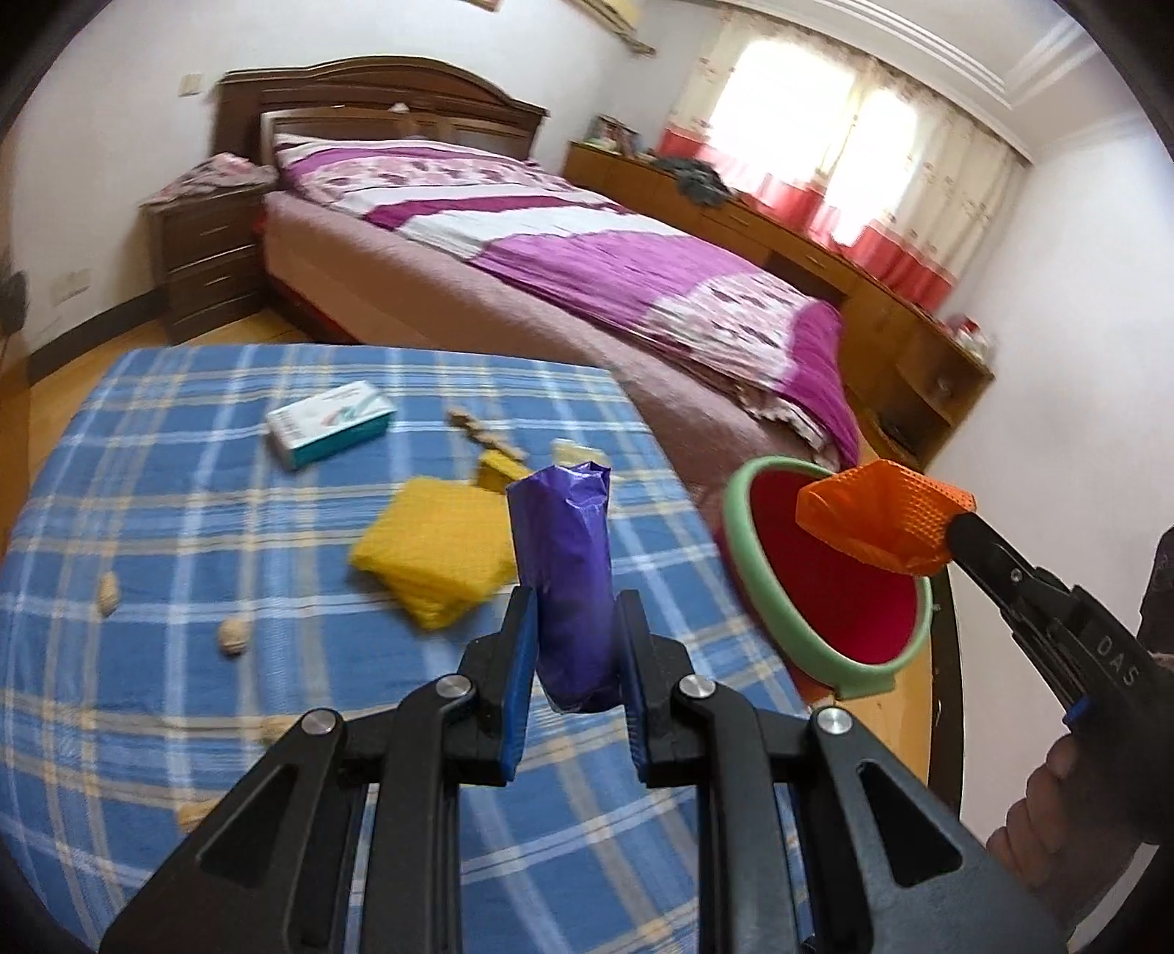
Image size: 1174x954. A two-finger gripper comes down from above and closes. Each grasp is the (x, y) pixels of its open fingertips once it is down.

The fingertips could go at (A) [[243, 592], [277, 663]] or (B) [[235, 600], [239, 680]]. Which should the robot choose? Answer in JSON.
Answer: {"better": "B", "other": "misses"}

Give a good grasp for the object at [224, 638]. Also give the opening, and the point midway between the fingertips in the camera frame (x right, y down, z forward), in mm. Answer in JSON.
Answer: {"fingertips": [[208, 630], [264, 644]], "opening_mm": 36, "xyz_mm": [-181, 79, 174]}

